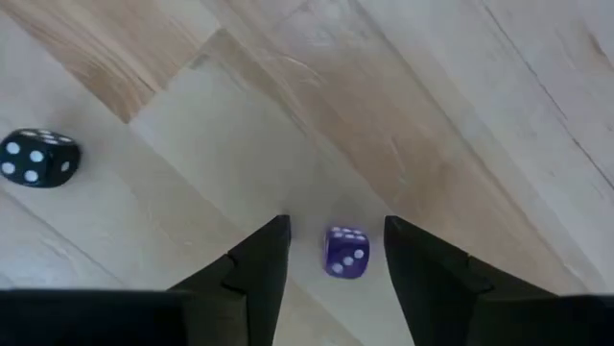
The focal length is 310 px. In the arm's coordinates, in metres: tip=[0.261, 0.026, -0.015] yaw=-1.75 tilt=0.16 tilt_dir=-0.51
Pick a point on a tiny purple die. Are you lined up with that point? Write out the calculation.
Tiny purple die: pixel (346, 252)
Going straight down, the gripper lands at: (338, 227)
Error right in the picture ≈ 0.002 m
Error up in the picture ≈ -0.006 m
Picture right, in the arm's axes = (cos(yaw), sin(yaw)) = (cos(-1.75), sin(-1.75)) = (-0.178, -0.984)
Picture up, in the arm's axes = (-sin(yaw), cos(yaw)) = (0.984, -0.178)
Move = error right × picture right + error up × picture up = 0.002 × (-0.178, -0.984) + (-0.006) × (0.984, -0.178) = (-0.006, -0.001) m
New position = tip + move = (0.261, 0.026) + (-0.006, -0.001) = (0.255, 0.025) m
Distance to move = √((-0.006)² + (-0.001)²) = 0.006 m
Lined up (within 0.02 m)? 0.006 < 0.02, so yes
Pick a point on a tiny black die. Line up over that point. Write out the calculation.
Tiny black die: pixel (35, 158)
Going straight down, the gripper lands at: (338, 227)
Error right in the picture ≈ -0.086 m
Error up in the picture ≈ 0.028 m
Picture right, in the arm's axes = (cos(yaw), sin(yaw)) = (cos(-1.75), sin(-1.75)) = (-0.178, -0.984)
Picture up, in the arm's axes = (-sin(yaw), cos(yaw)) = (0.984, -0.178)
Move = error right × picture right + error up × picture up = -0.086 × (-0.178, -0.984) + 0.028 × (0.984, -0.178) = (0.043, 0.080) m
New position = tip + move = (0.261, 0.026) + (0.043, 0.080) = (0.304, 0.106) m
Distance to move = √(0.043² + 0.080²) = 0.091 m
Already lined up (within 0.02 m)? 0.091 ≥ 0.02, so no
